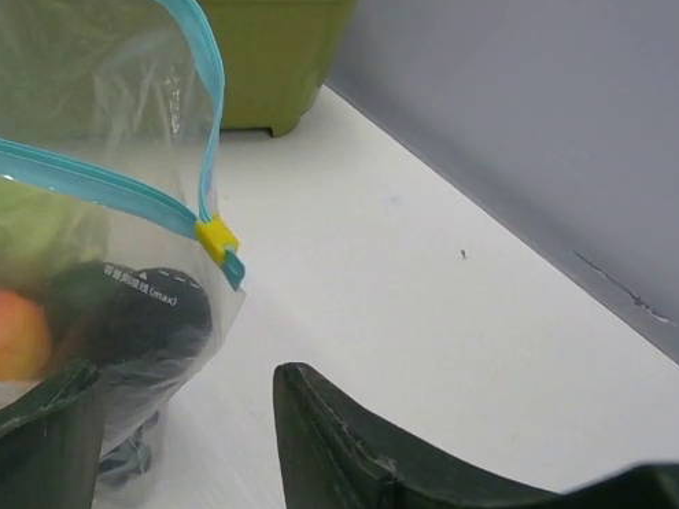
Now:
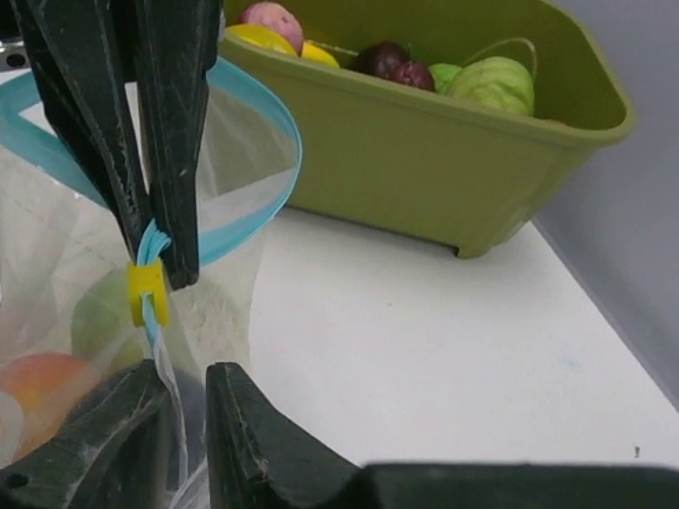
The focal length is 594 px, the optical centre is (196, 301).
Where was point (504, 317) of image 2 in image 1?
[328, 177]
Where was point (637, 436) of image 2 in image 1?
[460, 242]
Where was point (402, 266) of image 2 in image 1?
[227, 159]
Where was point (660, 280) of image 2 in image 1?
[442, 104]
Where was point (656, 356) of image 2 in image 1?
[457, 170]
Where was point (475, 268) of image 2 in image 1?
[291, 142]
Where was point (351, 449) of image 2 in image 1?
[232, 336]
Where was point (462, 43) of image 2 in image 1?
out of view
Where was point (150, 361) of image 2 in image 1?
moved
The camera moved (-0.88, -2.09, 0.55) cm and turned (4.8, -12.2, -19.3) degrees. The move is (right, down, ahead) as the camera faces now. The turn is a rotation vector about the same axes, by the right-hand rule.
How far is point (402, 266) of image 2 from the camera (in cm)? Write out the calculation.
Same point in image 1: (227, 159)
Lens distortion: small
Corrected for the turn = (227, 159) rotated by (-4.8, 12.2, 19.3) degrees = (392, 245)
Shift in y = 245 - 266 = -21 px
Pixels from centre = 245 - 301 = -56 px
Depth = (focal length * move down - pixels from centre * move ahead) / shift = (594 * (-2.09) - (-56) * 0.55) / (-21) = (-1241.46 - (-30.8)) / (-21) = -1210.66 / (-21) = 57.7 cm
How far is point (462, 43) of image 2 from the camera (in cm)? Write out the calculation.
Same point in image 1: out of view, so can't triangulate
Estimated depth: about 66.5 cm
